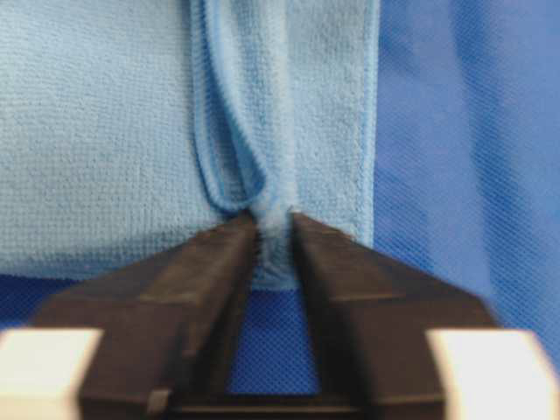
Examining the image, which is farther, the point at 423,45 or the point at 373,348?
the point at 423,45

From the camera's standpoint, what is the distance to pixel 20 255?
148 millimetres

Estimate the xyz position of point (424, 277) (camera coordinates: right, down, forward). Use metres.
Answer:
(0.029, 0.013, 0.105)

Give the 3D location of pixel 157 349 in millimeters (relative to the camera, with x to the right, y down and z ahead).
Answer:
(-17, 21, 82)

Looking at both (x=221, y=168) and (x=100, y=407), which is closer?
(x=100, y=407)

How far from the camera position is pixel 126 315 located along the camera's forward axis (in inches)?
3.45

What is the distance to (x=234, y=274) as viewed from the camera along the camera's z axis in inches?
4.69

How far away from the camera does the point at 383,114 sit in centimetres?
18.1

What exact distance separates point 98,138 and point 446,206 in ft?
0.349

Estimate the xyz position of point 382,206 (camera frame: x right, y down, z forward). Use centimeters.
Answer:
(3.5, 0.0, 17.2)

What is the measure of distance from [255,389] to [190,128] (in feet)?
0.255

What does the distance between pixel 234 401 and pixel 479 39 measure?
15.8cm

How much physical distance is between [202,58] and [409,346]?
11.0 cm

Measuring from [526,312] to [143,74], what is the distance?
13.4cm

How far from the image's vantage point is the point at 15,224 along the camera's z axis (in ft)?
0.486

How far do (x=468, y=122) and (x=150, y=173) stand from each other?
0.338 feet

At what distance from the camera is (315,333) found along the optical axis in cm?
12.6

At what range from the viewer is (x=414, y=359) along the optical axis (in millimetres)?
78

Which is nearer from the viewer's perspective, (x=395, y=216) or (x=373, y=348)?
(x=373, y=348)

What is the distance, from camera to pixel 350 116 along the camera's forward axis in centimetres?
17.1

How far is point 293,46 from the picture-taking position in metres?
0.172
